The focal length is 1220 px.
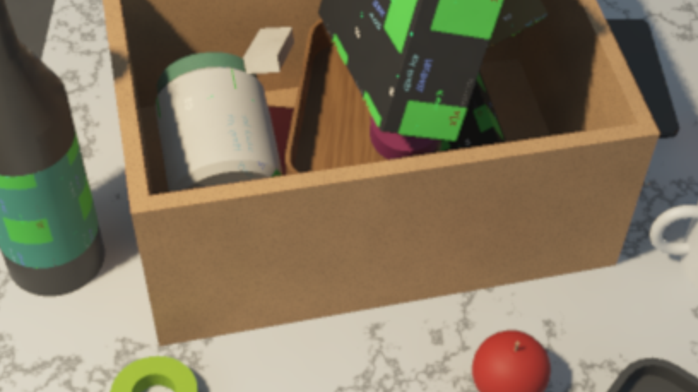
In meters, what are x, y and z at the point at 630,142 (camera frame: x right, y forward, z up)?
(0.207, 0.882, 0.039)

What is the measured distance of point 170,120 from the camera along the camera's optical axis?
95.8 centimetres

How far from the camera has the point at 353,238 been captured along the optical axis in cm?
90.3

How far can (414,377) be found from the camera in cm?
94.6

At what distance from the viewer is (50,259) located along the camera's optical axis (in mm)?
950

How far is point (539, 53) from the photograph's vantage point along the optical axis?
1.093 metres

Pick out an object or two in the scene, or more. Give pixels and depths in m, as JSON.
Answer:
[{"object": "block", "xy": [269, 50], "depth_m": 0.976}]

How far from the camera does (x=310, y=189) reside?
2.777ft

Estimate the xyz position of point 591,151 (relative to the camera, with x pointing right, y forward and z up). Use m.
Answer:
(0.177, 0.880, 0.033)

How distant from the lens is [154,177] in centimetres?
106.1

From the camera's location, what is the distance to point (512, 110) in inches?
44.00
